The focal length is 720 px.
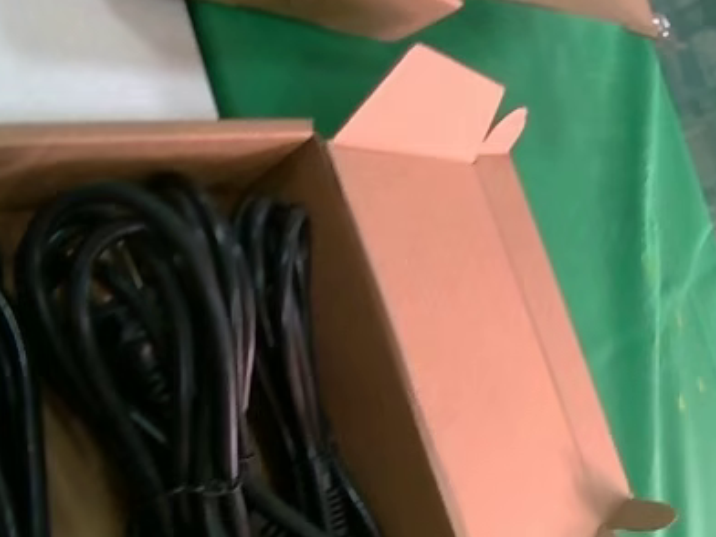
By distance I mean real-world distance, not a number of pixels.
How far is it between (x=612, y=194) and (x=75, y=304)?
0.454m

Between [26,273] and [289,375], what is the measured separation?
0.089m

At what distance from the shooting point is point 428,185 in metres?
0.362

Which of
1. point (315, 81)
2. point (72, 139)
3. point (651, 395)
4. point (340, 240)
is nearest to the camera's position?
point (72, 139)

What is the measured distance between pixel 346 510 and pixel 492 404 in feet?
0.387

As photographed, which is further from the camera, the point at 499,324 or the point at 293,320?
the point at 499,324

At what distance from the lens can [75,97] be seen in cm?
26.5

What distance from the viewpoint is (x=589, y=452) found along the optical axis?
1.348 feet

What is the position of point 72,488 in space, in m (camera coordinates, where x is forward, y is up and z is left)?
(0.222, -0.067, 0.087)

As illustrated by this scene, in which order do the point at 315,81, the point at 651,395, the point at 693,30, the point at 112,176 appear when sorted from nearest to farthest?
1. the point at 112,176
2. the point at 315,81
3. the point at 651,395
4. the point at 693,30

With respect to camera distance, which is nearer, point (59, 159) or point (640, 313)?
point (59, 159)

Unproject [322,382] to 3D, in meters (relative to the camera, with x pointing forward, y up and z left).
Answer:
(0.283, -0.045, 0.014)

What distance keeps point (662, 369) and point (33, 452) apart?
1.521ft

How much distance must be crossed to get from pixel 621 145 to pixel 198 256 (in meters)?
0.479

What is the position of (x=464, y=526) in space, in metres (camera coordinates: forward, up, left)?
(0.267, -0.098, -0.041)

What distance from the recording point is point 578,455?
39.8 centimetres

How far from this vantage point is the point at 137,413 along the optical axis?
0.694ft

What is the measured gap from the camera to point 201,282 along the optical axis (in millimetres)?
206

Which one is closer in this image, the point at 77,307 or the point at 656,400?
the point at 77,307

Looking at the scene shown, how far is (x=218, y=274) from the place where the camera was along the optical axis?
229mm

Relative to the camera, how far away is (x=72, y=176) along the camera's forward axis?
0.224 m

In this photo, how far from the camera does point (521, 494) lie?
0.339m

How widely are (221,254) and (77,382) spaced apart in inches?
2.21
